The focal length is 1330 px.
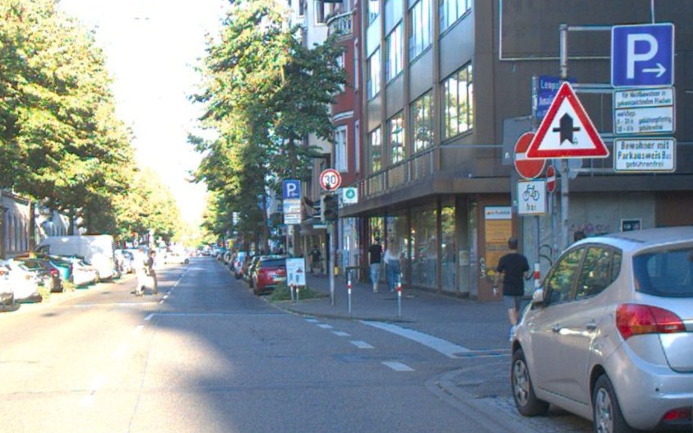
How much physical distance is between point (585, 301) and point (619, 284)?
0.88 meters

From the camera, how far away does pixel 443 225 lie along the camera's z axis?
1627 inches

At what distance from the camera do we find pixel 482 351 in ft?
66.1

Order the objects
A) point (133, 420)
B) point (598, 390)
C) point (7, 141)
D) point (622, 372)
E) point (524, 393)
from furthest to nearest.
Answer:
point (7, 141), point (524, 393), point (133, 420), point (598, 390), point (622, 372)

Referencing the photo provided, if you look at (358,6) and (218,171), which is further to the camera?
(218,171)

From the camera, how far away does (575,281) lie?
36.9 ft

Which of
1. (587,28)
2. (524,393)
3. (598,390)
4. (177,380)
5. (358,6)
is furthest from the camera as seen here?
(358,6)

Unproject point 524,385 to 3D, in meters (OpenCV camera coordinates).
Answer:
(1.73, 1.58, 13.19)

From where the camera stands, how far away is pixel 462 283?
1528 inches

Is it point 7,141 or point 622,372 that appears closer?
point 622,372

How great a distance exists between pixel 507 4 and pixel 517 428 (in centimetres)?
2496

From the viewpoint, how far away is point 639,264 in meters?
9.97

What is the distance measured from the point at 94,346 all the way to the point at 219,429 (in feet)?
33.5

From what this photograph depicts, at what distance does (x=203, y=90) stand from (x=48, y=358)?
92.6 feet

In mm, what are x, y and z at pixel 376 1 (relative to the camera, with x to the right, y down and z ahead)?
(1197, -8663, 56593)

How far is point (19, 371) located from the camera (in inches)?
657

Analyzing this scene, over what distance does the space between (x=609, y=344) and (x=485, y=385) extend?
196 inches

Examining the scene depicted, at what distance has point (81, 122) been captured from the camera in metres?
49.3

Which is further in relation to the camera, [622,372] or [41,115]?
[41,115]

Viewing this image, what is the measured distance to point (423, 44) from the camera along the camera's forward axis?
147 feet

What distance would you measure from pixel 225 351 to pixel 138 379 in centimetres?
459

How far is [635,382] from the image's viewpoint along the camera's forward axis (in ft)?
31.2

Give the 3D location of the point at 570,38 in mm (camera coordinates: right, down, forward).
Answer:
(5859, -4463, 35700)
